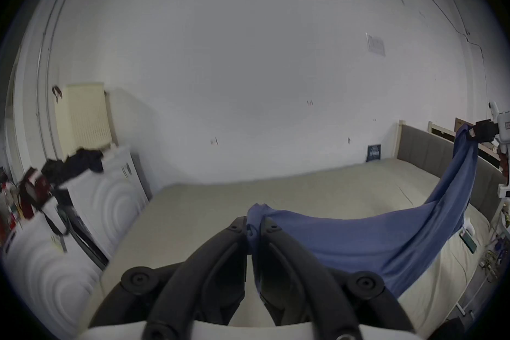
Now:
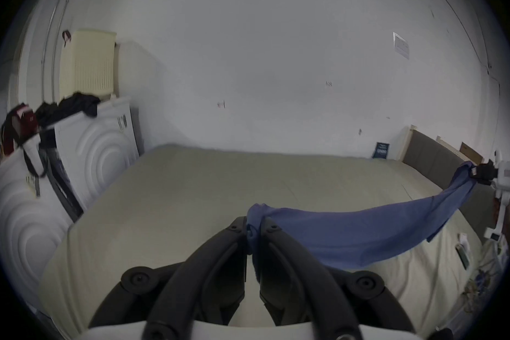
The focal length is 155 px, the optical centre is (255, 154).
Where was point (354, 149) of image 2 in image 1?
[346, 157]
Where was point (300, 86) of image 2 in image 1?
[283, 112]
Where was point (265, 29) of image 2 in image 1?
[241, 64]
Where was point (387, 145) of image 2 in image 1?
[378, 146]
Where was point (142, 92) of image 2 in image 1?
[139, 139]
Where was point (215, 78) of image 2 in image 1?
[204, 118]
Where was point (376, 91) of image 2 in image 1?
[357, 98]
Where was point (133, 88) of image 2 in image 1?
[131, 136]
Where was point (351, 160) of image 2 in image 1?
[344, 169]
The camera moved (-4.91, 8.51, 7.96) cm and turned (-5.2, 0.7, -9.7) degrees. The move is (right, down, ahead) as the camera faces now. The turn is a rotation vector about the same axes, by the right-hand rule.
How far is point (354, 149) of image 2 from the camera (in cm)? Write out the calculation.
In image 1: (346, 157)
Lens distortion: too large to triangulate
Estimated depth ≈ 101.3 cm
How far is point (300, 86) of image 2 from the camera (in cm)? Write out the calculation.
In image 1: (283, 112)
Lens distortion: too large to triangulate
Estimated depth ≈ 83.3 cm
